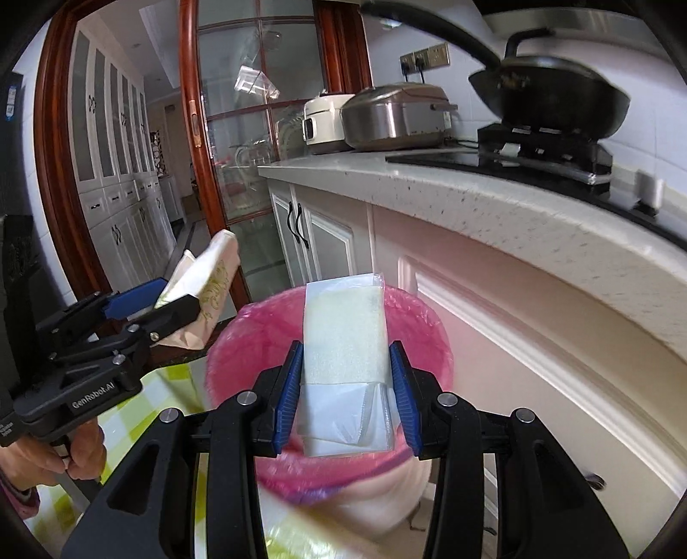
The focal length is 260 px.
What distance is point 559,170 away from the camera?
0.768ft

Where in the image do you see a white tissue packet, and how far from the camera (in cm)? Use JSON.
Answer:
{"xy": [343, 344], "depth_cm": 11.7}

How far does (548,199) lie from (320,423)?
205 millimetres

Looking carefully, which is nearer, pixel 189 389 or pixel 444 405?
pixel 444 405

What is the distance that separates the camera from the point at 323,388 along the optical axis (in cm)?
10.3

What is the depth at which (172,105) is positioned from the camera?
3253 mm

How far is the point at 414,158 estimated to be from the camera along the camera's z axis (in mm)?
327

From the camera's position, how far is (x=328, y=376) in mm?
107

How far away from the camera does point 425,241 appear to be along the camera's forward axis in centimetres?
27.8

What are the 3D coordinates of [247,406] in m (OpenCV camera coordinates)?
(-0.030, 0.037, 0.071)

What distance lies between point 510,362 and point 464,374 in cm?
8.0

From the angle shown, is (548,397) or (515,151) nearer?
(548,397)

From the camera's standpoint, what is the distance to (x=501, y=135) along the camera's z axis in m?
0.321

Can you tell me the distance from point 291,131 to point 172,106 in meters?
4.428

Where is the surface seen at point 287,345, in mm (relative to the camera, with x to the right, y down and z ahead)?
(-77, 81, 342)

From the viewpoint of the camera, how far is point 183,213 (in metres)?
4.127

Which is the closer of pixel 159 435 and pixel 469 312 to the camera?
pixel 159 435

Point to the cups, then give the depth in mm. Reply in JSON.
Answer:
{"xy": [202, 296], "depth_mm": 157}

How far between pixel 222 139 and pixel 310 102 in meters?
0.437
